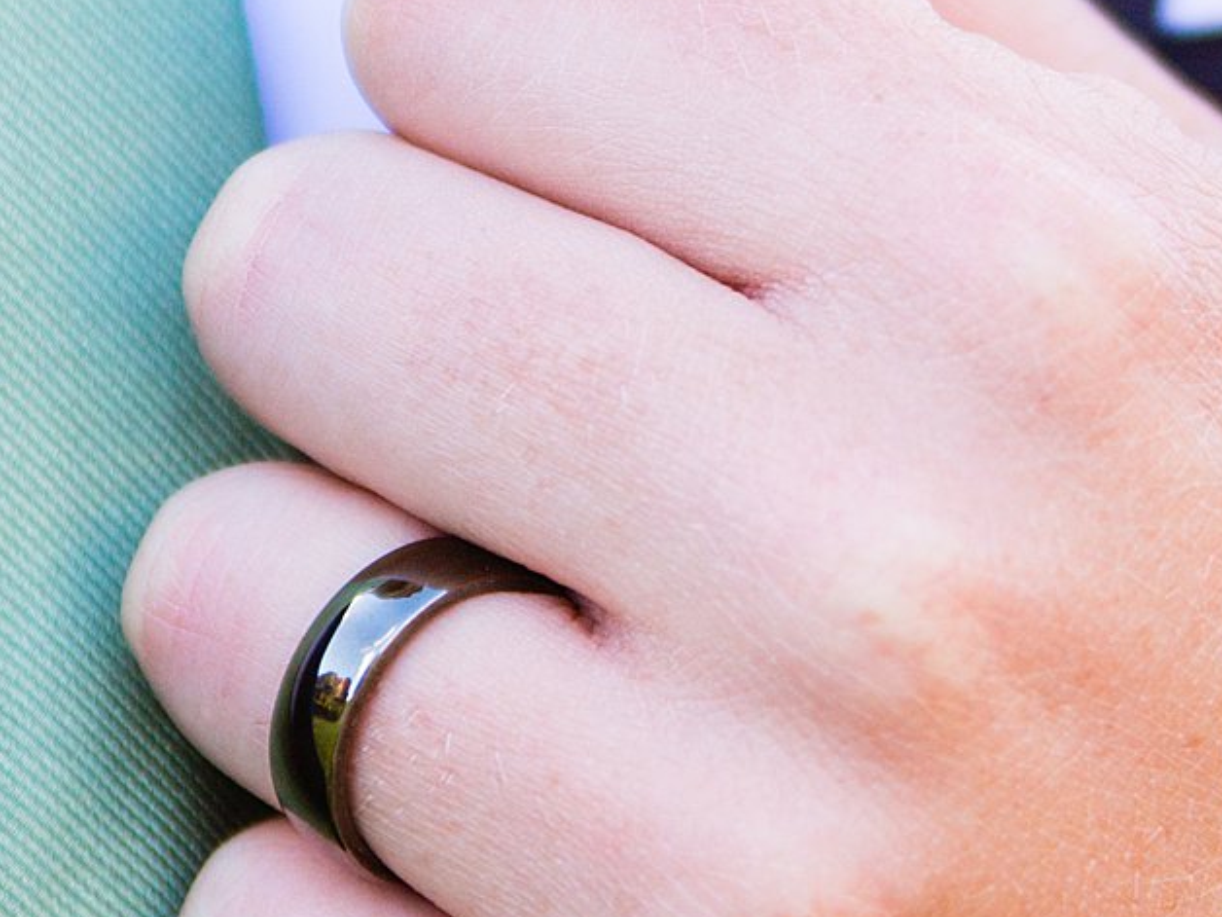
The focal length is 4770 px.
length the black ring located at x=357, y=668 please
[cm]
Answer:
2.0 cm
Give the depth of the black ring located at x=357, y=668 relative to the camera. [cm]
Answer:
30.7 cm
